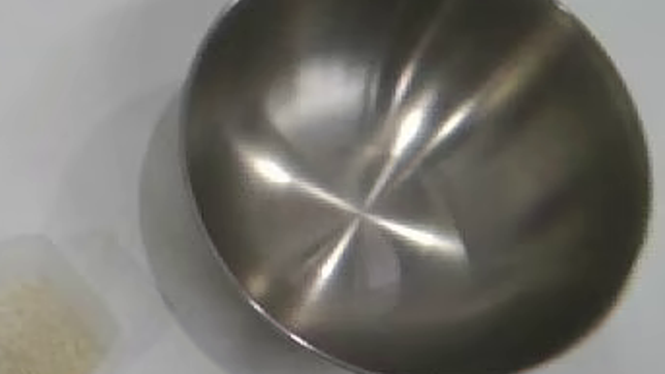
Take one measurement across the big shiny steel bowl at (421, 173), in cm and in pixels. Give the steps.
True size ~ 21.1 cm
Edge pixels: (198, 54), (629, 270)
Size in the image = sqrt((629 - 198)**2 + (270 - 54)**2) = 482 px
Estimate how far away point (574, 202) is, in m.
0.47
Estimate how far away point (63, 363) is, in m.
0.45
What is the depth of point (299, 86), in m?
0.50
